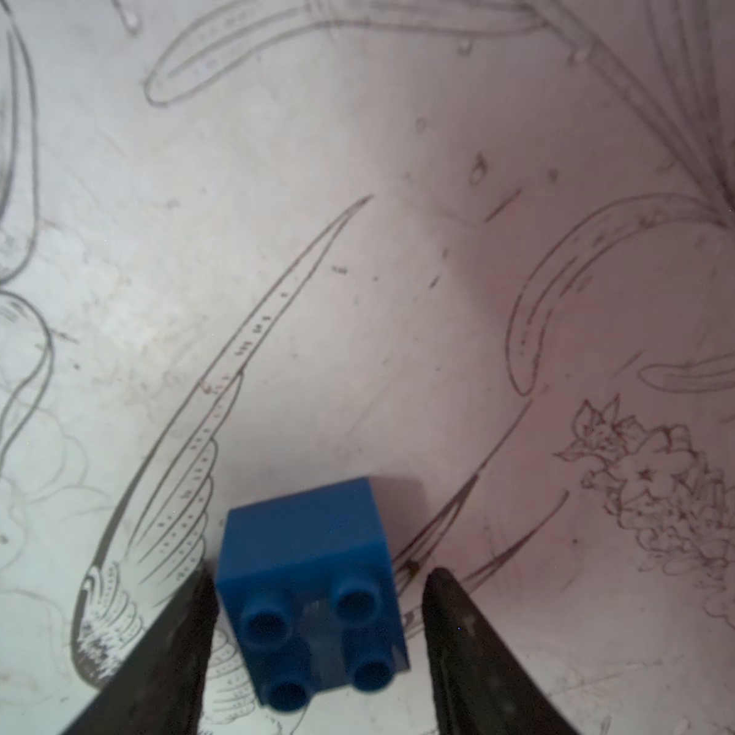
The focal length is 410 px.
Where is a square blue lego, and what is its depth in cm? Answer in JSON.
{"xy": [302, 577], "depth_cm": 7.3}
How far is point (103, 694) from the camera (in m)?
0.06
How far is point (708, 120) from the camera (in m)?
0.07
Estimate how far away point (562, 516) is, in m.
0.10
